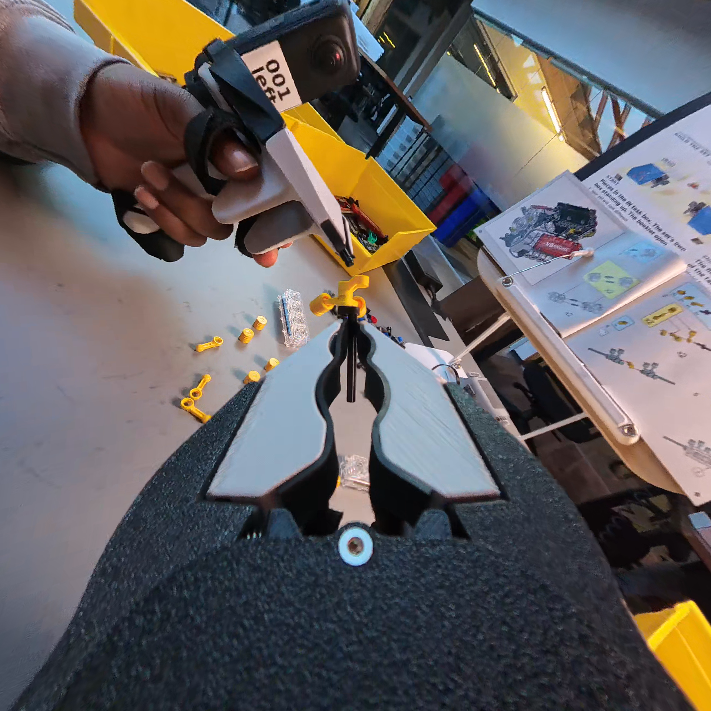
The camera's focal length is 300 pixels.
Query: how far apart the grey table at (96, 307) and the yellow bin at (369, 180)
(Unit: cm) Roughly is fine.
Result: About 62cm.
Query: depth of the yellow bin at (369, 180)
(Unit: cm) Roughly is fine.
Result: About 66cm.
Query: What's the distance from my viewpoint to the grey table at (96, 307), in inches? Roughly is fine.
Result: About 8in.
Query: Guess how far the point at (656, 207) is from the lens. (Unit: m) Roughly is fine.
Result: About 0.32m.
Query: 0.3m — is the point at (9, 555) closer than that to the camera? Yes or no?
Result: Yes.
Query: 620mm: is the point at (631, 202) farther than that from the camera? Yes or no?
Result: No.
